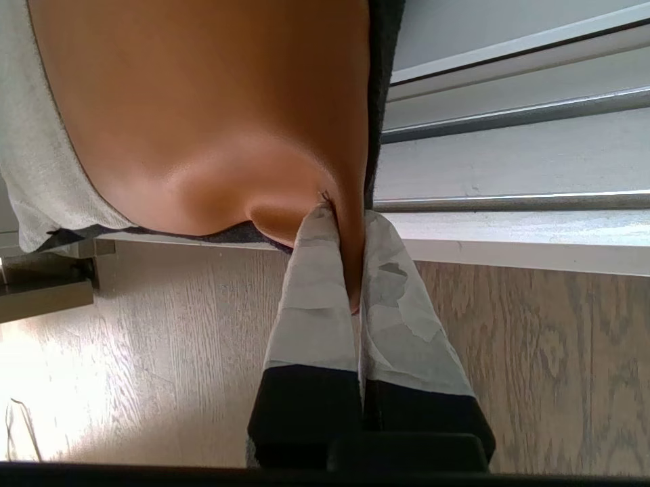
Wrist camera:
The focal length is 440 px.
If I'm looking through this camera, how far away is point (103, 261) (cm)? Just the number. 73.9
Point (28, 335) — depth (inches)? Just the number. 43.0
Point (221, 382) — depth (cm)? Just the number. 54.7
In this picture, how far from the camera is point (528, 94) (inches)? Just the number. 8.7
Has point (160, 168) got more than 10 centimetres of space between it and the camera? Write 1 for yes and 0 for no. 1
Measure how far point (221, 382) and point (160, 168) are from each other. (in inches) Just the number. 16.3
